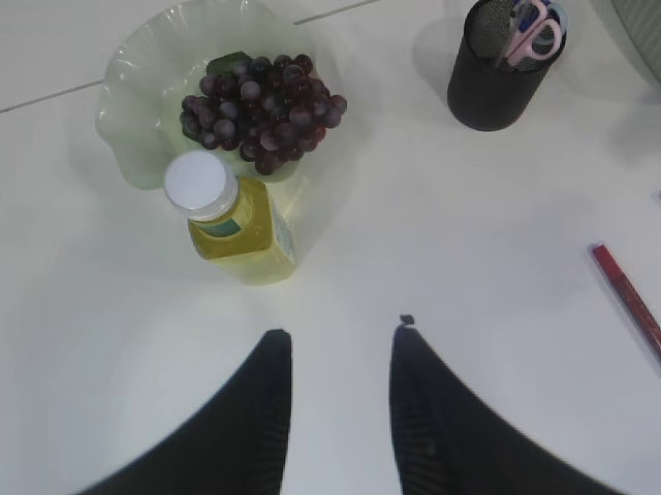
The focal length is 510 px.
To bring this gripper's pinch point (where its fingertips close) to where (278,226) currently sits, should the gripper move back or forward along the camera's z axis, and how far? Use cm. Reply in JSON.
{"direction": "forward", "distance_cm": 28.4}

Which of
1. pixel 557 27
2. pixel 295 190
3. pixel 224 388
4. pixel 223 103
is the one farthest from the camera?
pixel 295 190

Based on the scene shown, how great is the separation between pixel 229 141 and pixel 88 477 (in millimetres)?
326

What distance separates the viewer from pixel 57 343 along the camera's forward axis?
48.9cm

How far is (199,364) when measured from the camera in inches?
18.59

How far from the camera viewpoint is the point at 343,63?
54.9cm

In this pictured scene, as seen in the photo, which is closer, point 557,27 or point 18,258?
point 557,27

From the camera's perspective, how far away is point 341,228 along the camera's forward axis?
497mm

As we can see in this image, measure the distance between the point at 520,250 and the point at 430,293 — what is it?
9.3 cm

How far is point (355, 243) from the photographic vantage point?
0.491 metres

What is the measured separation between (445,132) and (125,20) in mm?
387

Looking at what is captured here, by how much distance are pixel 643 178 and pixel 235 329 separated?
41.1 cm

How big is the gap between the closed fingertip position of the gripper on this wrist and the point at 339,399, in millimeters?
351

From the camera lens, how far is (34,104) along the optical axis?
56.7 cm

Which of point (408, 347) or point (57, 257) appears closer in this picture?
point (408, 347)

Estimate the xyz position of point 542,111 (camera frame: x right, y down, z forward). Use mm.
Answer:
(212, -120, 513)

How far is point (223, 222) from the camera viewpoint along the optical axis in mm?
328

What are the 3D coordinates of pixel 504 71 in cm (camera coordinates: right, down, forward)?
(14.1, -13.0, 41.6)

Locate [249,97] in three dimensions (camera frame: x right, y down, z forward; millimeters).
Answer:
(-74, -121, 457)

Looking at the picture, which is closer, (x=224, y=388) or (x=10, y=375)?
(x=224, y=388)

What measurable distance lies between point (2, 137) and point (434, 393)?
0.616 metres

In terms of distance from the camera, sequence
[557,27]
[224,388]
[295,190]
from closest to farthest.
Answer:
[224,388]
[557,27]
[295,190]

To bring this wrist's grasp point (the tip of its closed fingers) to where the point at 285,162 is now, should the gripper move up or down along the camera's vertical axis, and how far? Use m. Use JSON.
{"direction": "up", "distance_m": 0.098}

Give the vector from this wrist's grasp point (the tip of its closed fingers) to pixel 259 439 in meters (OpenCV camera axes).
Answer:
(-0.013, -0.004, -0.044)

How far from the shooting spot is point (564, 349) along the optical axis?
447mm

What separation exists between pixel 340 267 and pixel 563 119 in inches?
10.52

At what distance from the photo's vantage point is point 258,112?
46.9 centimetres
